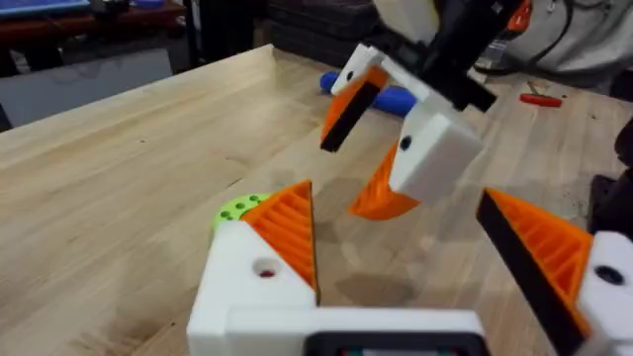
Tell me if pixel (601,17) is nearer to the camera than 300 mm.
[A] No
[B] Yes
[A] No
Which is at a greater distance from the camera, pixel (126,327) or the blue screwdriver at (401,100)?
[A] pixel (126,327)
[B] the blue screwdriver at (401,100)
[B] the blue screwdriver at (401,100)
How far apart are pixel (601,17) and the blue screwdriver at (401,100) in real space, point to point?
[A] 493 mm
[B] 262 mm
[A] 493 mm
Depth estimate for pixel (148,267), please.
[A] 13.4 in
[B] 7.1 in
[A] 13.4 in
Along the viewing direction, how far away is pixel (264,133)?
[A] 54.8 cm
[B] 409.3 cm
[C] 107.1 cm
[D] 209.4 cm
[A] 54.8 cm
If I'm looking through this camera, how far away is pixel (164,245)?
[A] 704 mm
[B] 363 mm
[B] 363 mm
